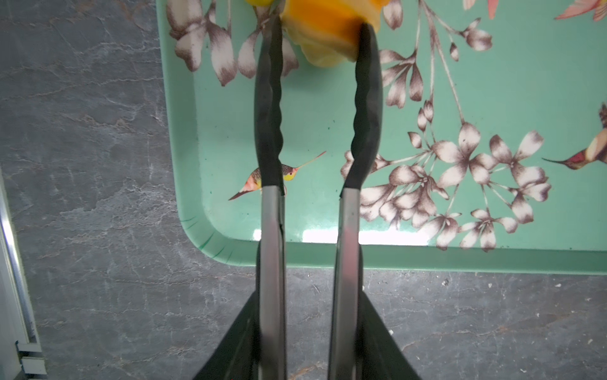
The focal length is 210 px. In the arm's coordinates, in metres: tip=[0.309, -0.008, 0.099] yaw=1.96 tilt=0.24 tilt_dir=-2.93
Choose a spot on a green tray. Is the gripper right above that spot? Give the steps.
Green tray: pixel (530, 92)
Going straight down, the gripper lands at: (300, 223)
Offset right in the image ≈ 0.174 m
Offset up in the image ≈ 0.096 m
Image right, in the arm's axes = (cos(yaw), sin(yaw)) = (cos(1.96), sin(1.96)) = (-0.379, 0.925)
Image up, in the arm's axes = (-sin(yaw), cos(yaw)) = (-0.925, -0.379)
Move = offset right × image right + offset up × image up = 0.174 × (-0.379, 0.925) + 0.096 × (-0.925, -0.379) = (-0.155, 0.125) m
New position = tip + move = (0.309, -0.008) + (-0.155, 0.125) = (0.154, 0.117) m
Length of the move = √((-0.155)² + 0.125²) = 0.199 m
Lined up (within 0.02 m)? 0.199 ≥ 0.02, so no
